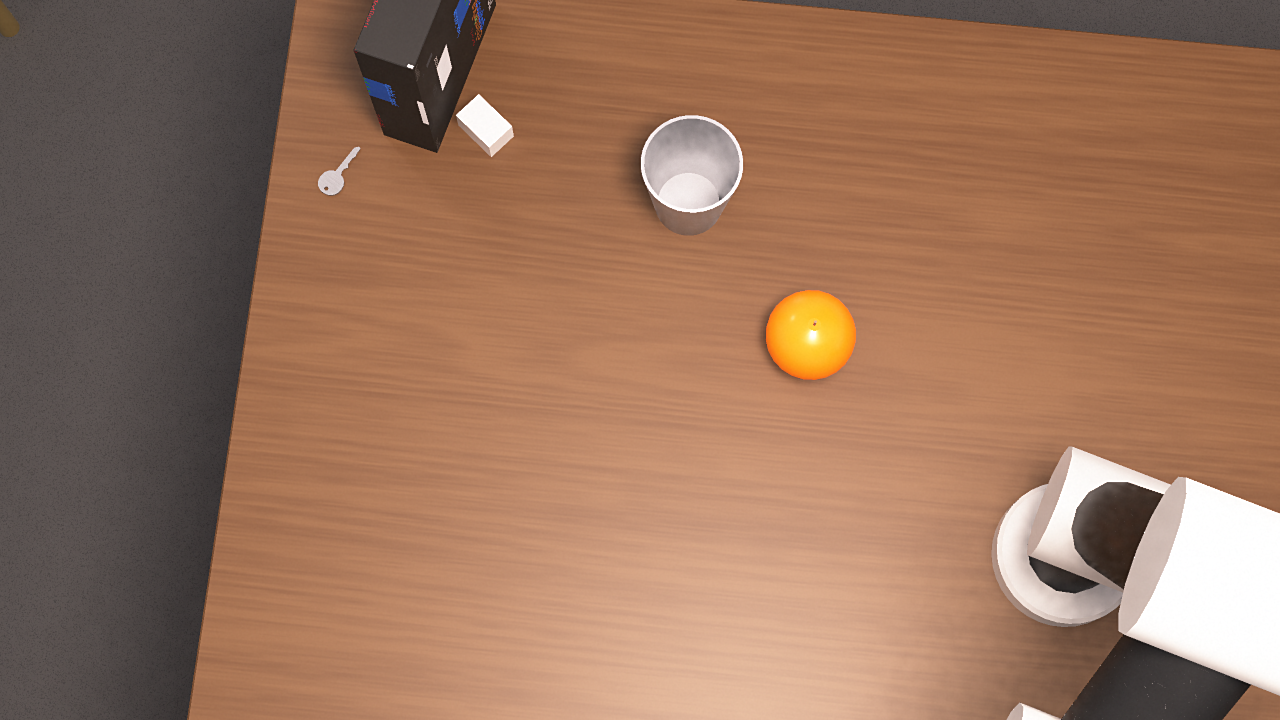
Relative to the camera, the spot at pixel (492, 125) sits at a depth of 6.1 ft.
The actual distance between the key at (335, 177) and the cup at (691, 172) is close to 1.1 ft.
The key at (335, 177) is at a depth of 6.1 ft.
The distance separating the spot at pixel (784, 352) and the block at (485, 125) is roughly 1.2 ft.
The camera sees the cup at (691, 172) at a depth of 6.1 ft.
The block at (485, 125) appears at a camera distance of 6.1 ft.
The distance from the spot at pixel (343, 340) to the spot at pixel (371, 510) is 0.5 ft.
